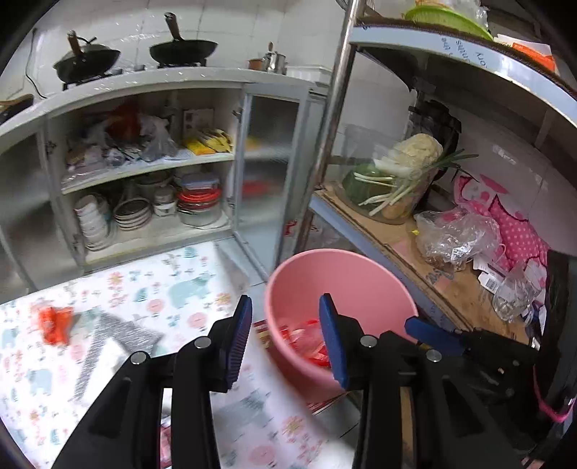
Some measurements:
Given pixel (167, 154) and pixel (321, 272), return the one closer to the camera.
Options: pixel (167, 154) | pixel (321, 272)
pixel (321, 272)
Distance, pixel (423, 290) to pixel (163, 99)?
Options: 572 millimeters | 1221 millimeters
1221 millimeters
Judging by depth only, is pixel (423, 290) nearer to the viewer than pixel (457, 165)?
Options: No | Yes
Yes
what depth is pixel (163, 99) at
Options: 404 millimeters | 780 millimeters | 210 millimeters
780 millimeters
camera to pixel (281, 268) distance pls
Options: 317 millimeters | 555 millimeters
317 millimeters
depth of pixel (394, 163)
Options: 358 millimeters | 190 millimeters
358 millimeters
What is the Euclidean distance between pixel (394, 163) and pixel (167, 154)?
Options: 563 millimeters | 838 millimeters
838 millimeters
